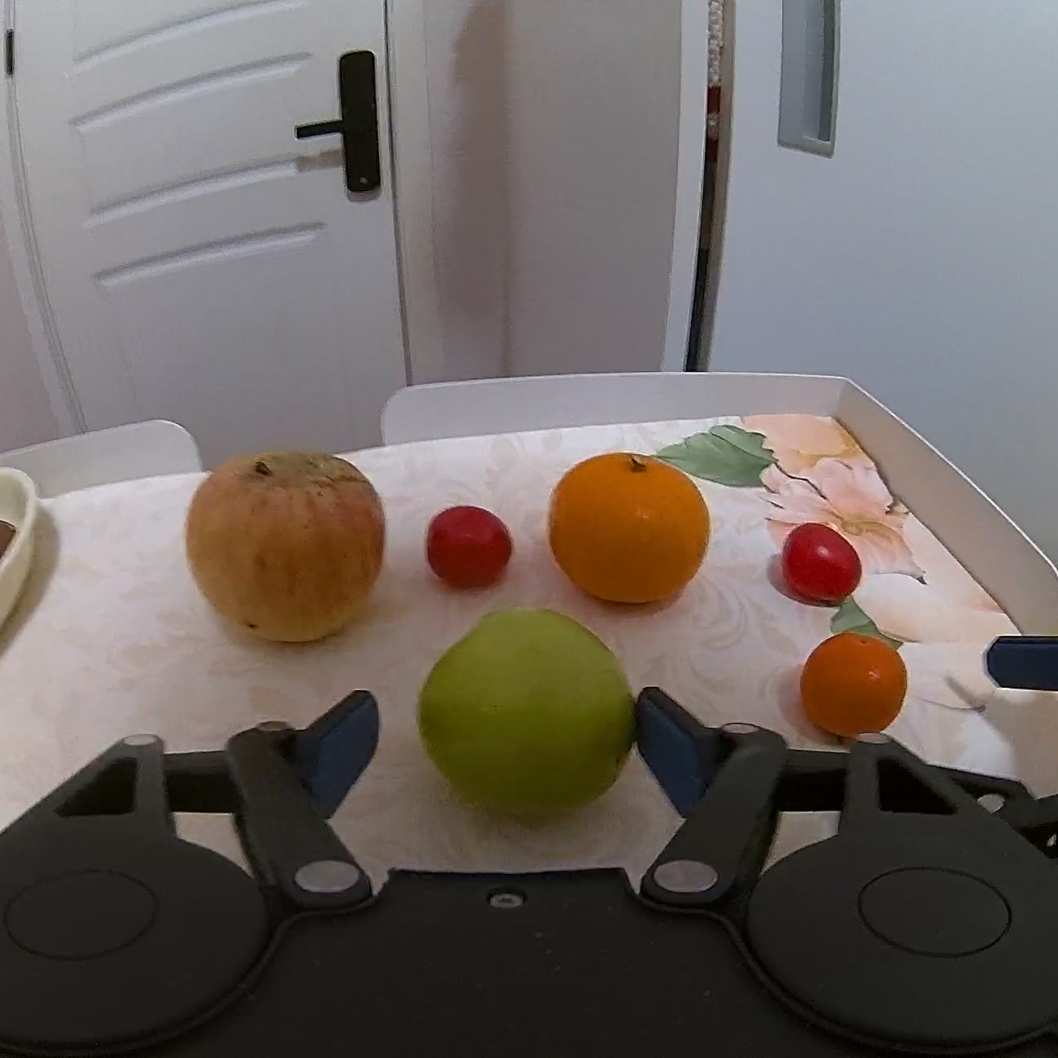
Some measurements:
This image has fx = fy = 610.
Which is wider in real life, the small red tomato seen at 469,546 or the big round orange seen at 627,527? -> big round orange
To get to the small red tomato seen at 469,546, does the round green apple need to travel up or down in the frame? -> up
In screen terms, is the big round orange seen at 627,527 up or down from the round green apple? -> up
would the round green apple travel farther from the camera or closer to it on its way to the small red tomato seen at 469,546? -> farther
